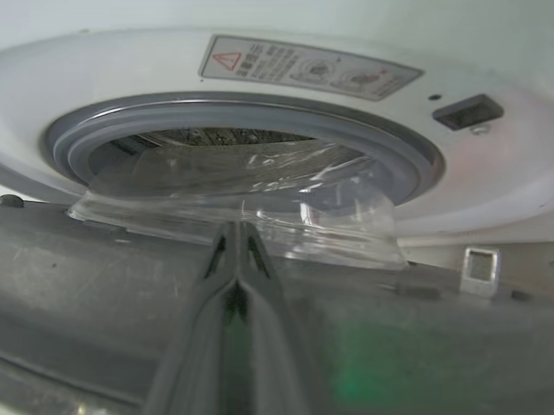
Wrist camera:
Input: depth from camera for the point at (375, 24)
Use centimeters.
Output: Depth: 10.6 centimeters.
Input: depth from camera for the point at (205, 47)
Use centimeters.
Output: Depth: 12.6 centimeters.
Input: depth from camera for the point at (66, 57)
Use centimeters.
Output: Depth: 12.9 centimeters.
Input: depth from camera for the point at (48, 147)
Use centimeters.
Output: Depth: 21.6 centimeters.
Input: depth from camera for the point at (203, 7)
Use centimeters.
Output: Depth: 9.5 centimeters.
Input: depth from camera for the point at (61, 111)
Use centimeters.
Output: Depth: 17.2 centimeters.
